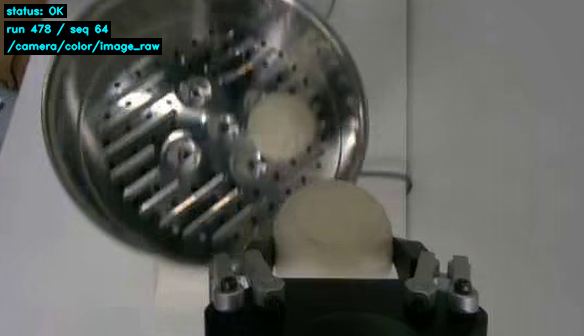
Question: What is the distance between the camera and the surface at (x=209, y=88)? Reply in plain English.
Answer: Roughly 418mm.

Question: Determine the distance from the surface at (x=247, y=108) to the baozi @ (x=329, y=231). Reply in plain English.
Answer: ~235mm

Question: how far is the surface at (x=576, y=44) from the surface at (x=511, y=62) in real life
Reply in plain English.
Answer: I get 216mm.

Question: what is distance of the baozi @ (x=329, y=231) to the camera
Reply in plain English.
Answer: Approximately 226mm.

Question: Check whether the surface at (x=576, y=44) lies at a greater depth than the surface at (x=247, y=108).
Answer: Yes

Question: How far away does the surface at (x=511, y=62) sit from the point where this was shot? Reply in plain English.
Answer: Depth: 712mm.

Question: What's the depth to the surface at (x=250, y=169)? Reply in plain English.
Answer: It's roughly 407mm from the lens.

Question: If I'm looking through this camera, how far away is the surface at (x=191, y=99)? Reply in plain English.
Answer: Its depth is about 411mm.

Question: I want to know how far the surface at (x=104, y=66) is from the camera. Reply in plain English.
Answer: About 395mm from the camera.

